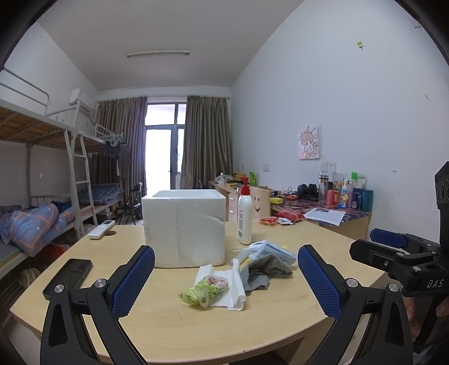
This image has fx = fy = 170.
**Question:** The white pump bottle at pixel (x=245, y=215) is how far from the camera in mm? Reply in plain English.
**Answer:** 490 millimeters.

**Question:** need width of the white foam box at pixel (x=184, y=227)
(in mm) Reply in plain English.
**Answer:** roughly 174 millimeters

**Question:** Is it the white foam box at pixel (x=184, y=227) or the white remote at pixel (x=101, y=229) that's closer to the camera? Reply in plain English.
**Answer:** The white foam box, it seems.

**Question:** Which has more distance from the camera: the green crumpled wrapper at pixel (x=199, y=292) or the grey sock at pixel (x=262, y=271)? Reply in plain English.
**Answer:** The grey sock is further away.

